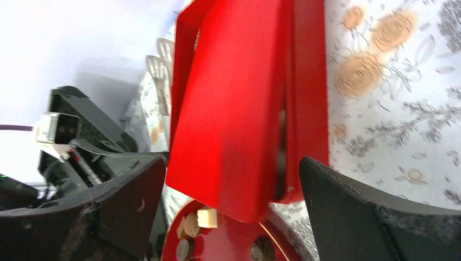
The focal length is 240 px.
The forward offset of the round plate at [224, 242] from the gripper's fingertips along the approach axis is 7 mm.
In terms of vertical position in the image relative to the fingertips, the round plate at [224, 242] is further down.
